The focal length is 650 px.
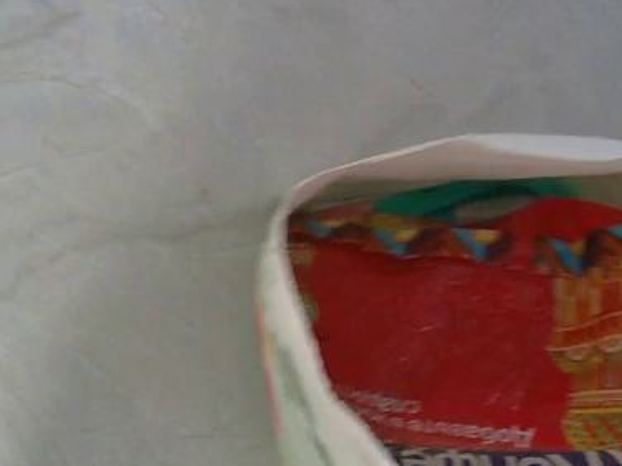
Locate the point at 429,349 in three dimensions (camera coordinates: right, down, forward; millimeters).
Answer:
(36, 36, 195)

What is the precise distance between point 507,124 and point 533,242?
0.234m

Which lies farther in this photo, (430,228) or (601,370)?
(430,228)

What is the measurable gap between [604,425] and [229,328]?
22.1 centimetres

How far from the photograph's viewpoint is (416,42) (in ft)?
1.301

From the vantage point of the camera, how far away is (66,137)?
1.105 ft

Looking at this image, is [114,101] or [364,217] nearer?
[364,217]

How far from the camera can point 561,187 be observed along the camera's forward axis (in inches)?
7.88

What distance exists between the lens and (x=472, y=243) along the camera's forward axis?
0.199m

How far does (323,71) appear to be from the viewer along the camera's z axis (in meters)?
0.378

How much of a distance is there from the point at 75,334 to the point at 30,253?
0.045 m

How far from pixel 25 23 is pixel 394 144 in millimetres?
203

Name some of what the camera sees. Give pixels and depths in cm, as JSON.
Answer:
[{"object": "red packet", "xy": [503, 367], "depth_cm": 18.5}]

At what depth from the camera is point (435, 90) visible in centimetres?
39.7

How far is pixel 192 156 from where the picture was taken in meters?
0.353

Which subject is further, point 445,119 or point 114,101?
point 445,119

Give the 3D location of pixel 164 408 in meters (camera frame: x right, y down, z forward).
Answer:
(-0.075, 0.091, 0.337)

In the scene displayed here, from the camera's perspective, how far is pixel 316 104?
1.231 feet
